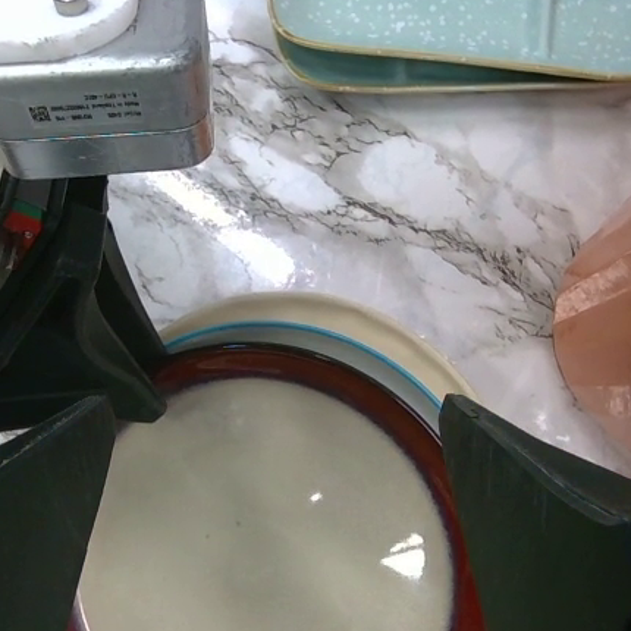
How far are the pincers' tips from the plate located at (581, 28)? The plate located at (581, 28) is 0.286m away.
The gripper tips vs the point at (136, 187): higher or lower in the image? In the image, the gripper tips appear lower than the point at (136, 187).
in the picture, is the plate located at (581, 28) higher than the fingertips Yes.
